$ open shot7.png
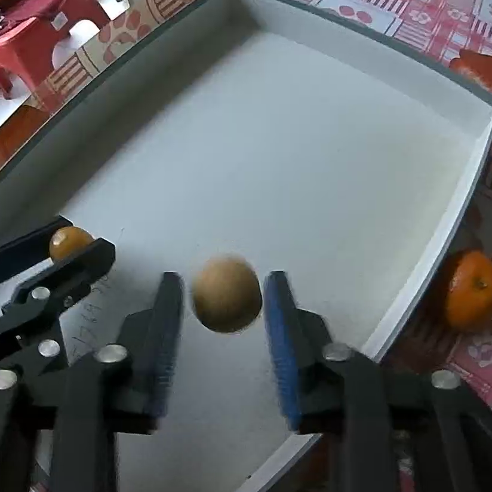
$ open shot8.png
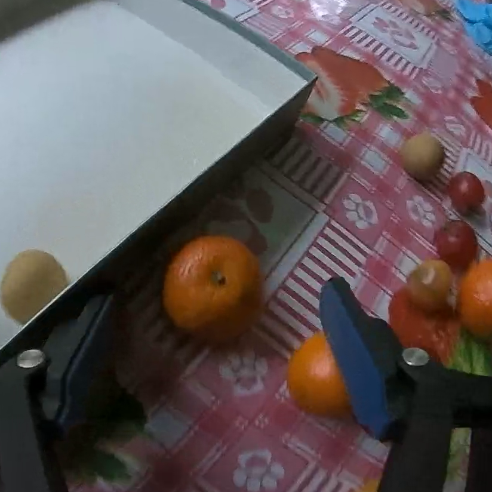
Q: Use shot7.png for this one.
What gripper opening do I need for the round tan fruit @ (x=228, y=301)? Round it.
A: Roughly 2 cm.
